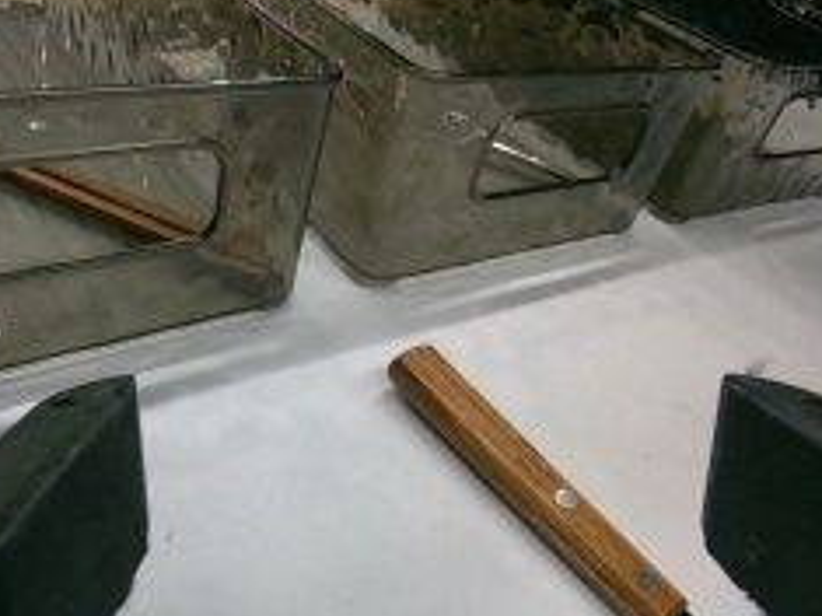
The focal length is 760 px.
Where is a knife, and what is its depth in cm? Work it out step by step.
Location: (631, 586)
Opposite edges: (601, 598), (641, 558)
Apparent size = sqrt((641 - 601)**2 + (598 - 558)**2) = 57 px
True size ~ 1.3 cm
Depth = focal length * true size / apparent size = 760 * 1.3 / 57 = 17.3 cm
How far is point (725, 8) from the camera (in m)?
0.449
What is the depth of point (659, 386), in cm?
25.5
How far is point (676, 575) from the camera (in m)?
0.195
